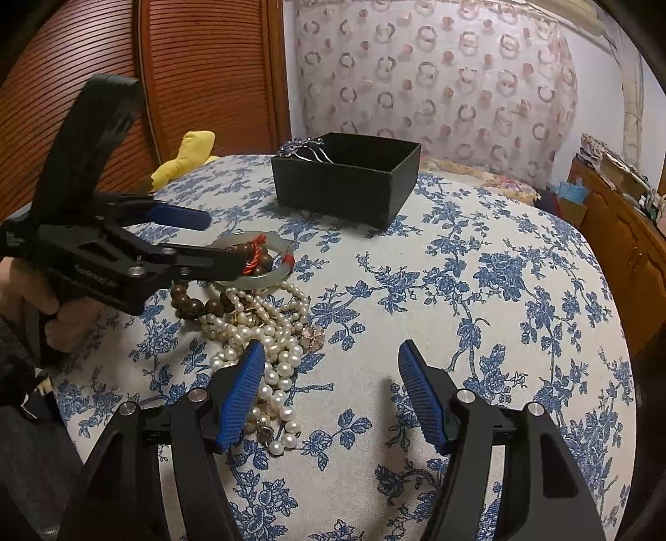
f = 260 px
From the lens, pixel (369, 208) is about 8.7 in away.
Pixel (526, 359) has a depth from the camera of 5.0 in.
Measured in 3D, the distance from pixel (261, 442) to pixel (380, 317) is 4.1 in.
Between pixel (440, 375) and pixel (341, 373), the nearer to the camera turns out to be pixel (440, 375).
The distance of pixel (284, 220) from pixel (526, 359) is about 9.5 in.
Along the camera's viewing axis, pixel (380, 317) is 6.3 in out.
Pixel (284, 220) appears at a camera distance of 9.8 in.
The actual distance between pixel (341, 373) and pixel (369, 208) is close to 5.8 in.
